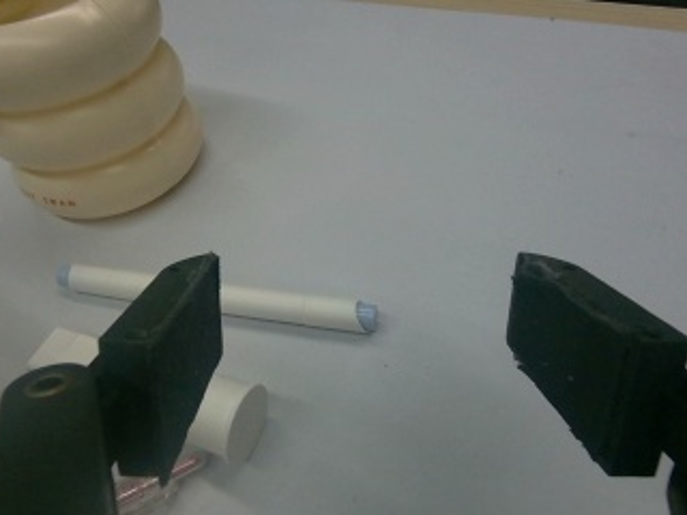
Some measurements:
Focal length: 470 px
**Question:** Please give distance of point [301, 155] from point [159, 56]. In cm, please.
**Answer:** ~8.7 cm

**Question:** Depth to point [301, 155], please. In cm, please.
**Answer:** ~26.3 cm

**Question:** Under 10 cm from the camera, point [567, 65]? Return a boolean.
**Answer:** false

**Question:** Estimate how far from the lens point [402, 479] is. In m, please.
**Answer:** ~0.151 m

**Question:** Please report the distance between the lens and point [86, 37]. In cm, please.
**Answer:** ~17.9 cm

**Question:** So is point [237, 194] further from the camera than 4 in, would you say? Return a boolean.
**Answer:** true

